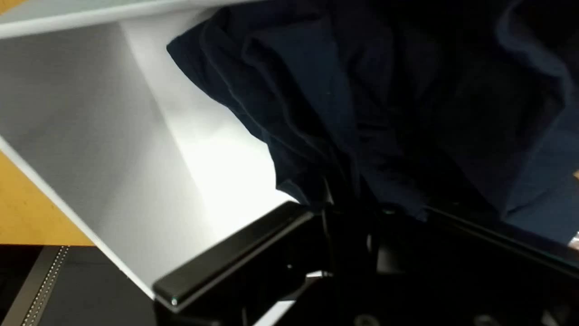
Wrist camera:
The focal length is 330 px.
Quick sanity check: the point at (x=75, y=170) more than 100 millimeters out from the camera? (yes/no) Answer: yes
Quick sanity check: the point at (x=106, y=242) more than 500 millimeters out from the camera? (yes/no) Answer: no
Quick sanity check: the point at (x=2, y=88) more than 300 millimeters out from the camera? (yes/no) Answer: no
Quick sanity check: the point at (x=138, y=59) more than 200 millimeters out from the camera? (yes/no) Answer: yes
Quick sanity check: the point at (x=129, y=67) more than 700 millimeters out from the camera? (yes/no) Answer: no
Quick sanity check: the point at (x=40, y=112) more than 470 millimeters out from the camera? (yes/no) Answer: no
